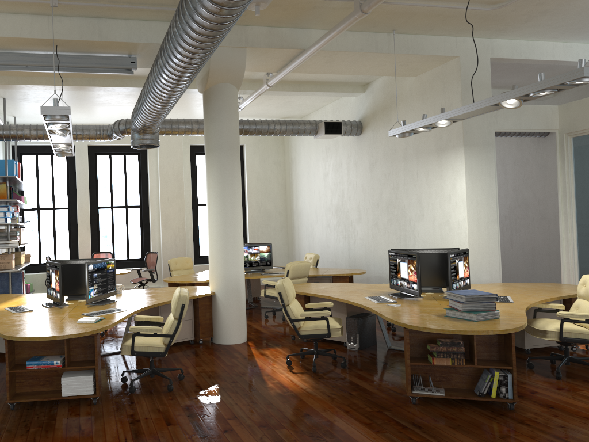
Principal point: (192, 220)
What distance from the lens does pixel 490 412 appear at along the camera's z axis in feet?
14.3

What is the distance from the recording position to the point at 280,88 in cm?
1002

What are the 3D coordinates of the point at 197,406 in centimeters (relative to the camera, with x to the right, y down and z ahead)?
(5, 173, 477)

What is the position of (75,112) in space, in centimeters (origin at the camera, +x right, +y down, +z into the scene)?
(-272, -251, 1182)

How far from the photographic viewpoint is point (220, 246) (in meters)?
7.25

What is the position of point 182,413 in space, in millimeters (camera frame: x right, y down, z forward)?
(-95, 1733, 4593)

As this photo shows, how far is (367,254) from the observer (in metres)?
10.5

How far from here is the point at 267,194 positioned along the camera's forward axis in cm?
1440

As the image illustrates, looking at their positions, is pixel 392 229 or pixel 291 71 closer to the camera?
pixel 291 71

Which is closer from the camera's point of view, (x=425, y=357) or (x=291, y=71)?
(x=425, y=357)

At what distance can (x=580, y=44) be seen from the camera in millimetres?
8281

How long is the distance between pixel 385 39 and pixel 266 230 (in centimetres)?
750

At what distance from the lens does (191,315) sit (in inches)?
288

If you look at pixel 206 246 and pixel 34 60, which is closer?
pixel 34 60

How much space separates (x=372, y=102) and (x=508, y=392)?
6.95 metres

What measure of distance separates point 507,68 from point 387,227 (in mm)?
3678

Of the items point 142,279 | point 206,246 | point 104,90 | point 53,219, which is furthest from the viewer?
point 206,246

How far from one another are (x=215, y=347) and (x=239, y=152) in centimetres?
279

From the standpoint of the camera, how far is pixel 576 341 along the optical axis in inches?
201

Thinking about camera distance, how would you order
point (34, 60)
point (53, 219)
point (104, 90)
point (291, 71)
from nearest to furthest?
point (34, 60)
point (291, 71)
point (104, 90)
point (53, 219)

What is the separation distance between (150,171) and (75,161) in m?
1.99

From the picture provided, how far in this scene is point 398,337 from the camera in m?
7.27

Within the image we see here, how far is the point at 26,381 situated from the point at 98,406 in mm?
804
